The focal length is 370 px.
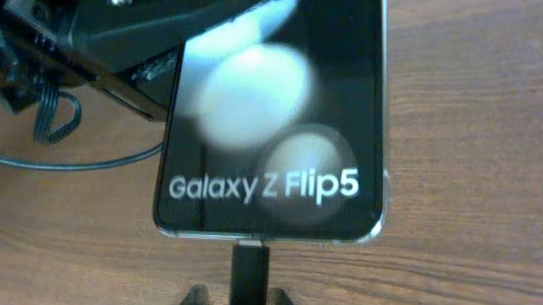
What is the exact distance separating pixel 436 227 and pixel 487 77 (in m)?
0.143

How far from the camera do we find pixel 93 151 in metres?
0.488

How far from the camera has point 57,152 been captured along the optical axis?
0.521 metres

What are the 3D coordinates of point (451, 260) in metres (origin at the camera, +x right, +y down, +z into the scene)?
(0.126, 0.076, 0.263)

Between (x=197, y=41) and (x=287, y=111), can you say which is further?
(x=197, y=41)

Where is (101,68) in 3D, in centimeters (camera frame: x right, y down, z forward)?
(-6.6, -3.3, 13.7)

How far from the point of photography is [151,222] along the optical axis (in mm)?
383

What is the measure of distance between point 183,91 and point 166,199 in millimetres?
38

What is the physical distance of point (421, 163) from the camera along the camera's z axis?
1.012 ft

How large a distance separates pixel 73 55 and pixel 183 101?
0.055m

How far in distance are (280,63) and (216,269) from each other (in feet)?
0.852

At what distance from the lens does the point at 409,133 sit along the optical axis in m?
0.327

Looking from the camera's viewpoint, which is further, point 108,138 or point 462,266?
point 108,138

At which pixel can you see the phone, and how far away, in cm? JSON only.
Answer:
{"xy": [271, 115], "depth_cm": 10.2}

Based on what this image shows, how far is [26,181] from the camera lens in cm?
51.5

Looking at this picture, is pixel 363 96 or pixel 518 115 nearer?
pixel 363 96

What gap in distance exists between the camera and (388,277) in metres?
0.272

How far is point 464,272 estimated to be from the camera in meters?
0.256
